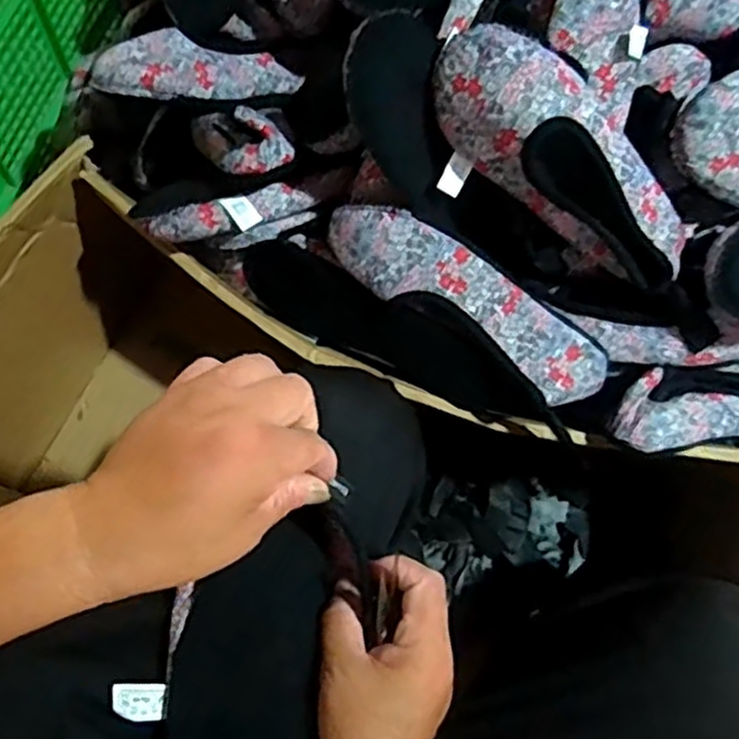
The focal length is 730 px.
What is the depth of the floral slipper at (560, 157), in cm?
56.0
